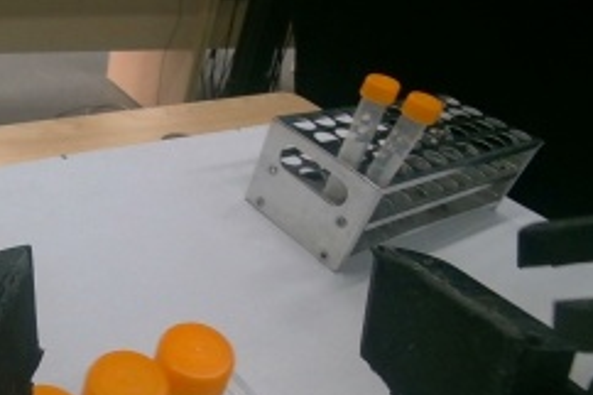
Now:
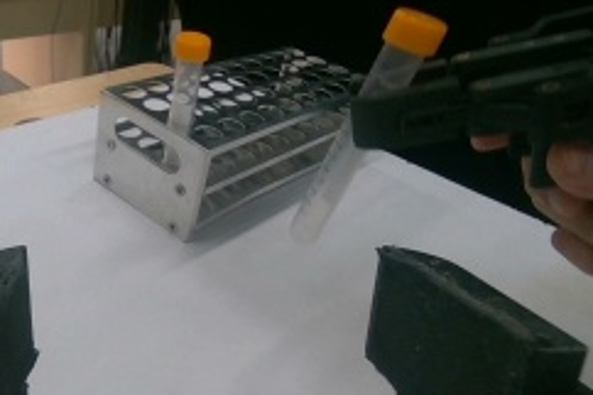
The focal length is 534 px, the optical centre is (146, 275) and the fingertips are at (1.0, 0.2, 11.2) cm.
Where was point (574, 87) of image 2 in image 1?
out of view
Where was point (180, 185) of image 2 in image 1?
[341, 217]
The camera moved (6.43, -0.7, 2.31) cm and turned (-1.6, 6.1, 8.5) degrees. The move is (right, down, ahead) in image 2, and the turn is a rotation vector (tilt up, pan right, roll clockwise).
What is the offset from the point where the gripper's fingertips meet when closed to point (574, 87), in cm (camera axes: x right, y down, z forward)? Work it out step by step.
Match in image 1: out of view, so can't triangulate
Estimated depth ≈ 17.6 cm
Right of the camera ≈ 14.3 cm
Down from the camera ≈ -6.3 cm
From the fingertips = (right, down, depth) - fingertips = (14.3, -6.3, 17.6) - (1.0, 0.2, 11.2) = (13.3, -6.5, 6.4) cm
Would the fingertips close on that exact spot? no
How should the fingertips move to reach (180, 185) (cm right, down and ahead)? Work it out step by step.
Match in image 1: (341, 217)
Lens distortion: small
With the camera's turn undone = (341, 217) rotated by (1.6, -6.1, -8.5) degrees = (268, 181)
Disparity in x = 268 - 180 = 88 px
Pixels from centre = 268 - 146 = 122 px
Depth = (focal length · move right - pixels from centre · move ahead) / disparity = (534 · 6.43 - 122 · 2.31) / 88 = (3433.62 - 281.82) / 88 = 3151.8 / 88 = 35.8 cm
Right of the camera = (x - centre x) · depth / focal length = (180 - 146) · 35.8 / 534 = 2.3 cm
Down from the camera = (y - centre y) · depth / focal length = (185 - 275) · 35.8 / 534 = -6.0 cm
From the fingertips = (right, down, depth) - fingertips = (2.3, -6.0, 35.8) - (1.0, 0.2, 11.2) = (1.3, -6.2, 24.6) cm
Would the fingertips close on that exact spot? no
